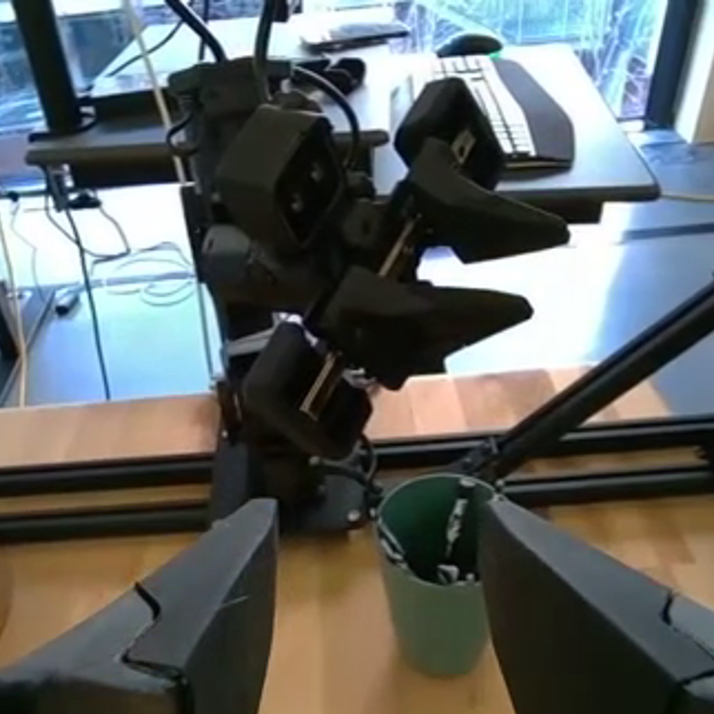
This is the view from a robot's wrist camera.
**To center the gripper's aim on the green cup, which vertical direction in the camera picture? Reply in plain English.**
Shift down.

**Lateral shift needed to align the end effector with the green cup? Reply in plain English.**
0.064 metres right to line up with the green cup.

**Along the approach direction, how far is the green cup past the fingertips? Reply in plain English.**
0.251 metres or so.

